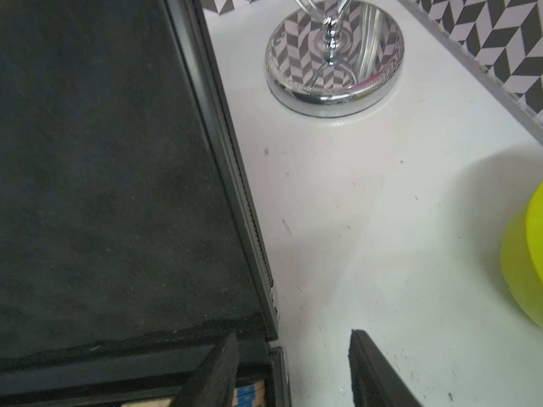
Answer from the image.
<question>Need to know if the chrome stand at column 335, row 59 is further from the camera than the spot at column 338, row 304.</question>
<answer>Yes</answer>
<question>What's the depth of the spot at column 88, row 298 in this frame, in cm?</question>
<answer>12.0 cm</answer>
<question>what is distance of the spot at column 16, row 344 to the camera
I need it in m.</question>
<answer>0.129 m</answer>
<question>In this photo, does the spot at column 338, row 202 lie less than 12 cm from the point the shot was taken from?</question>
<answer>No</answer>
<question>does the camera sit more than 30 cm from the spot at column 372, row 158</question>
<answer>No</answer>
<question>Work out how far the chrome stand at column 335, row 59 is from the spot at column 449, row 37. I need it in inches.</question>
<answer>6.3 in</answer>
